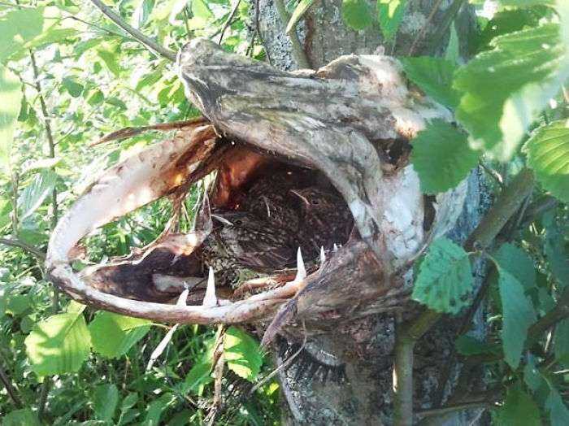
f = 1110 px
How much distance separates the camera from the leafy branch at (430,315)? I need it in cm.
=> ~65.0 centimetres
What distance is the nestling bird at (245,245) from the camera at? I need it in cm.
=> ~74.1 centimetres
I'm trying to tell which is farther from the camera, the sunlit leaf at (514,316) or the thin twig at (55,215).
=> the thin twig
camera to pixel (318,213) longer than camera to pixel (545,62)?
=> yes
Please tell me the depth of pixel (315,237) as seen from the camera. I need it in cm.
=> ~74.1 centimetres
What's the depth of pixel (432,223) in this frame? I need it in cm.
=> ~63.7 centimetres
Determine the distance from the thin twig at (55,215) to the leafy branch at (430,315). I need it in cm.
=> ~49.2 centimetres
